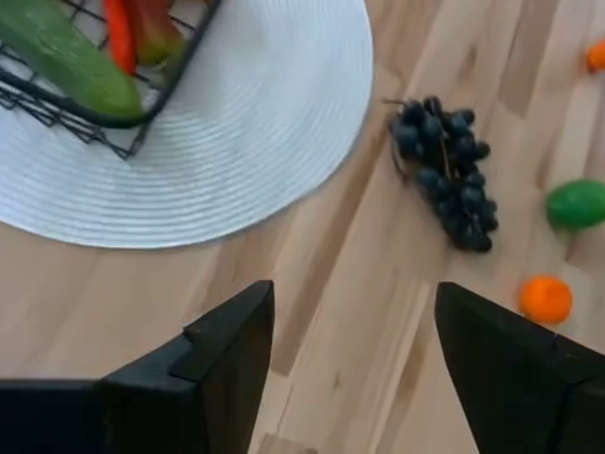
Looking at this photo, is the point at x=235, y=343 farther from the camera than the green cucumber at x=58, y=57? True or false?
False
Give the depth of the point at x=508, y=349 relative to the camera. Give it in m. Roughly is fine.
Approx. 0.07 m
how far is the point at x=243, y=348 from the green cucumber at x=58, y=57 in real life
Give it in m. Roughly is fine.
Approx. 0.28 m
